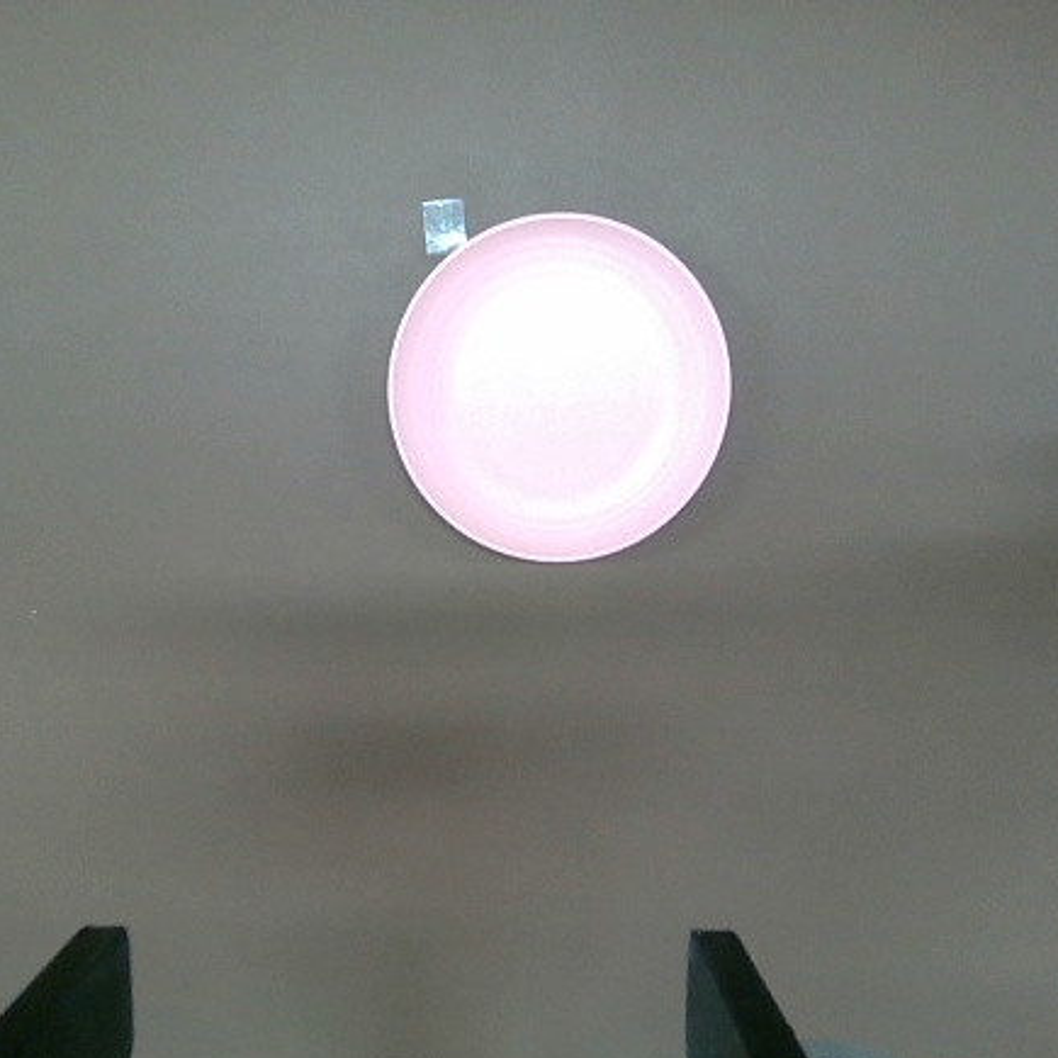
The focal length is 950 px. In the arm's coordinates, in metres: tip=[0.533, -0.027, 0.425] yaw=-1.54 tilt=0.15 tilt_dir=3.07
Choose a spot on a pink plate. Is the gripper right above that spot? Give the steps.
Pink plate: pixel (558, 366)
Going straight down, the gripper lands at: (464, 531)
Offset right in the image ~ 0.058 m
Offset up in the image ~ 0.098 m
Image right, in the arm's axes = (cos(yaw), sin(yaw)) = (cos(-1.54), sin(-1.54)) = (0.031, -1.000)
Image up, in the arm's axes = (-sin(yaw), cos(yaw)) = (1.000, 0.031)
Move = offset right * image right + offset up * image up = 0.058 * (0.031, -1.000) + 0.098 * (1.000, 0.031) = (0.100, -0.055) m
Target = tip + move = (0.533, -0.027) + (0.100, -0.055) = (0.633, -0.082) m
Distance to move = sqrt(0.100**2 + (-0.055)**2) = 0.114 m
Lined up (within 0.02 m)? 0.114 >= 0.02, so no
